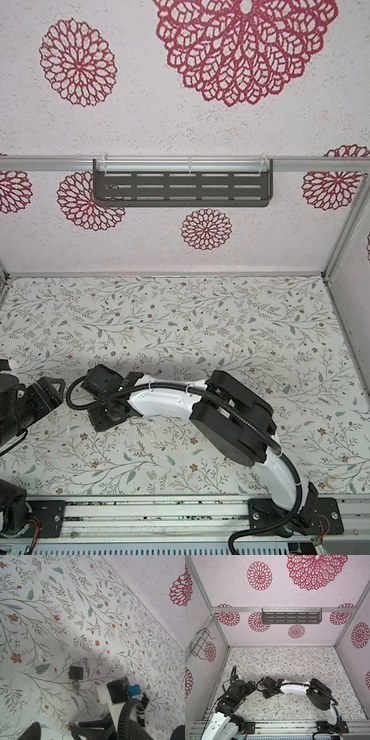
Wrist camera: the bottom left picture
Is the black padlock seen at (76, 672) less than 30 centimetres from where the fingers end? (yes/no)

Yes.

